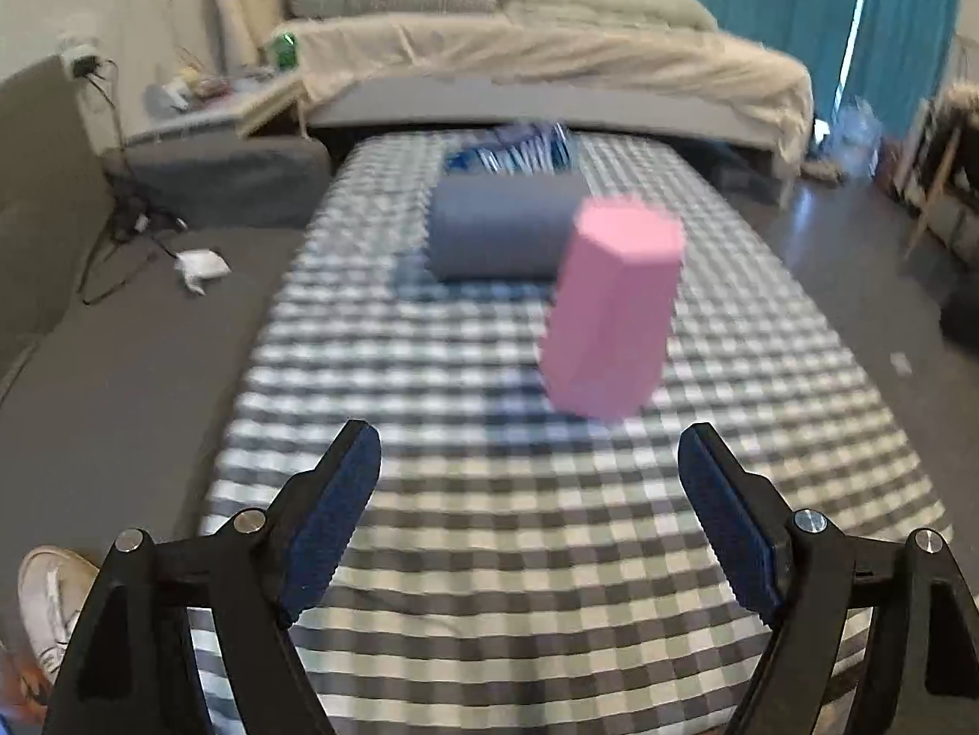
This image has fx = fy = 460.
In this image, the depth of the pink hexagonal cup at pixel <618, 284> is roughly 18.4 cm.
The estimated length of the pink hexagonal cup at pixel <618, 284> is 10.9 cm.
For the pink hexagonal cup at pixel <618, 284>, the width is 5.3 cm.
